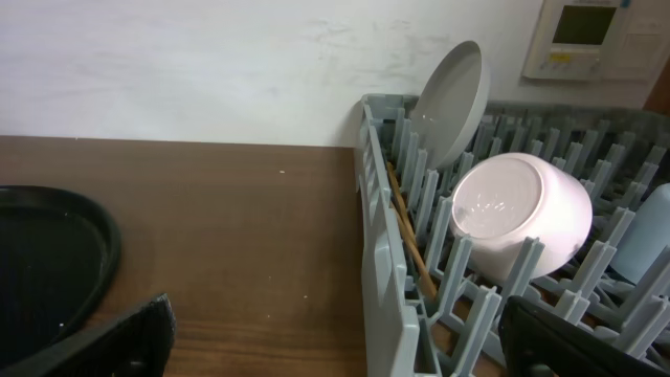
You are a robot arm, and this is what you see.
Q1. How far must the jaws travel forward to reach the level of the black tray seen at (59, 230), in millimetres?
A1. approximately 248mm

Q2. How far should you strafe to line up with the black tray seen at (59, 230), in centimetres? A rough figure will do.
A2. left: 31cm

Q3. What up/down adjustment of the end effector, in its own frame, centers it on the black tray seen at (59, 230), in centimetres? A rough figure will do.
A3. down: 13cm

